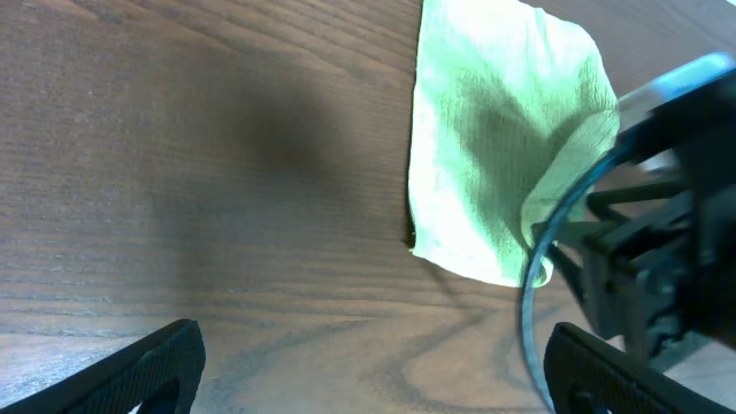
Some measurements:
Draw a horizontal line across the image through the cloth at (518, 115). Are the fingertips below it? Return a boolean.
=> true
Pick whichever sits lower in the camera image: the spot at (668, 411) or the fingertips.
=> the spot at (668, 411)
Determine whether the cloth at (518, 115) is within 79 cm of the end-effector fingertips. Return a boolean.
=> true
